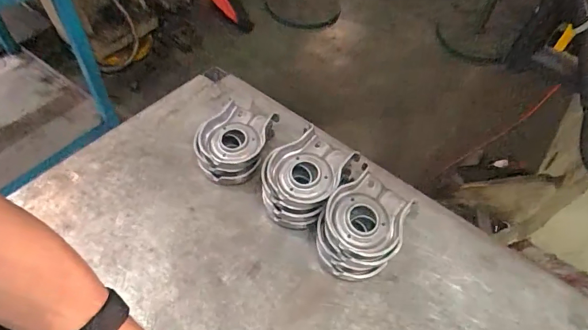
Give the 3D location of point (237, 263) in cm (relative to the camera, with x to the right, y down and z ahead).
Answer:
(-7.9, 13.8, 55.5)

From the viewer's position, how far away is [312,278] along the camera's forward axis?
0.547m

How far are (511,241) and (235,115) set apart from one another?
500mm

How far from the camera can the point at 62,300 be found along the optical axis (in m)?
0.311

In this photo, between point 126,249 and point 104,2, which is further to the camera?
point 104,2

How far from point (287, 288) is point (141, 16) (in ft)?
5.886

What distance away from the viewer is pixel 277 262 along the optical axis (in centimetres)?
55.8

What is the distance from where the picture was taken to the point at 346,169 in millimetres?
604

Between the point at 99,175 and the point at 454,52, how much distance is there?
176.2cm

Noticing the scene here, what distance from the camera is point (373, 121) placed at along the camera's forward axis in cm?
193.6

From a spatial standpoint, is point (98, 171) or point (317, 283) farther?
point (98, 171)

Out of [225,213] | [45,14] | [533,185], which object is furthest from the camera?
[45,14]

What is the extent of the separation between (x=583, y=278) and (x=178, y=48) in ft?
6.515

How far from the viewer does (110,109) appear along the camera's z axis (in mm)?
1467

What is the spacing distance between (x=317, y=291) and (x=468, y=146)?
129.3 cm

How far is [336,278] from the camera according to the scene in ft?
1.795

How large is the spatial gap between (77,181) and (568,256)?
760 millimetres

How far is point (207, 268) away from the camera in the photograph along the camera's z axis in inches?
21.59

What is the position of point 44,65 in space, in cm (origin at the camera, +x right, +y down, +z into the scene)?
(-101.8, -40.4, 161.0)

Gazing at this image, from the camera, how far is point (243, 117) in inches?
25.99

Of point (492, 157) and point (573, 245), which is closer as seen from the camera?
point (573, 245)

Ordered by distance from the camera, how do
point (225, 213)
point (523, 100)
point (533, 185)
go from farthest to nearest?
point (523, 100) → point (533, 185) → point (225, 213)

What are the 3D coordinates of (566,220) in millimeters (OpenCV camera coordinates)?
(382, 78, 555)
